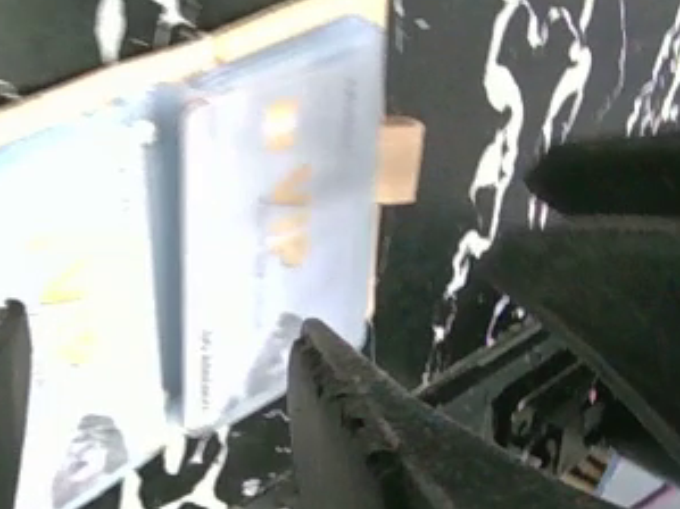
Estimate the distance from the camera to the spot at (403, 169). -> Roughly 26.4 centimetres from the viewpoint.
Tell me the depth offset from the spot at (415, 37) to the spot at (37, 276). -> My estimate is -8.2 centimetres.
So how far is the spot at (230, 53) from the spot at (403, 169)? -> My estimate is 6.8 centimetres.
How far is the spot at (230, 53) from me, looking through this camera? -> I'd estimate 21.4 centimetres.
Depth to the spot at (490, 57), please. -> The depth is 30.5 centimetres.
